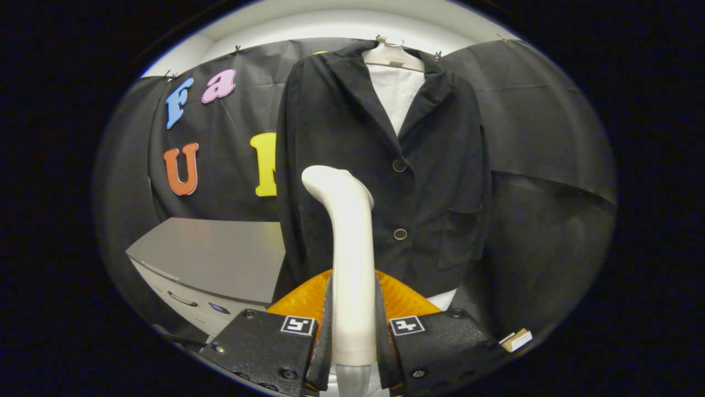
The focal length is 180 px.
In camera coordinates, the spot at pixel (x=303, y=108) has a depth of 24cm.
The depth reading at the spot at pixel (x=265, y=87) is 54cm.
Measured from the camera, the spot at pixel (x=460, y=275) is 32cm away.
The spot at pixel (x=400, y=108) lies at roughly 26cm from the camera.
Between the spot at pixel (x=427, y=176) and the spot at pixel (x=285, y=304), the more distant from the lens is the spot at pixel (x=427, y=176).
